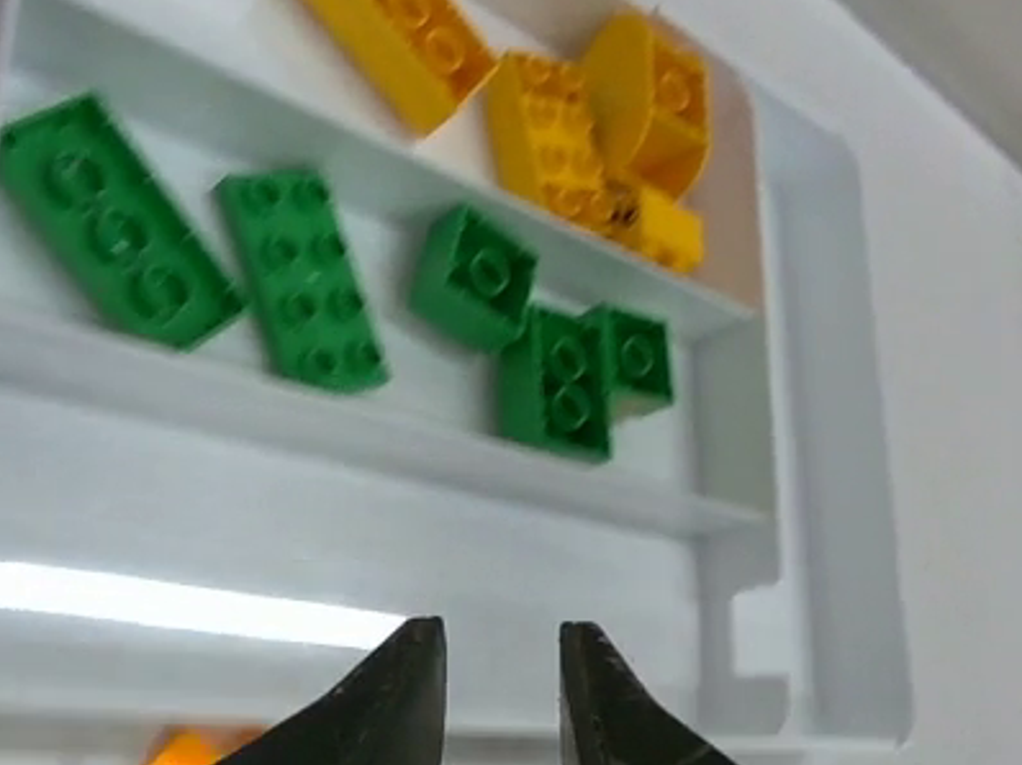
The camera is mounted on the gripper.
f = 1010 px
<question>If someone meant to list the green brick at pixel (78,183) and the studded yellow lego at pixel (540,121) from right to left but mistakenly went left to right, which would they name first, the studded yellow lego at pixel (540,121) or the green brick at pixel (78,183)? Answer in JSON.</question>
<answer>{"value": "the green brick"}</answer>
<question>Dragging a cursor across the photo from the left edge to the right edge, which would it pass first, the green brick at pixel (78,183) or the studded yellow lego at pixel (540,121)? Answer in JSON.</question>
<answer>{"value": "the green brick"}</answer>
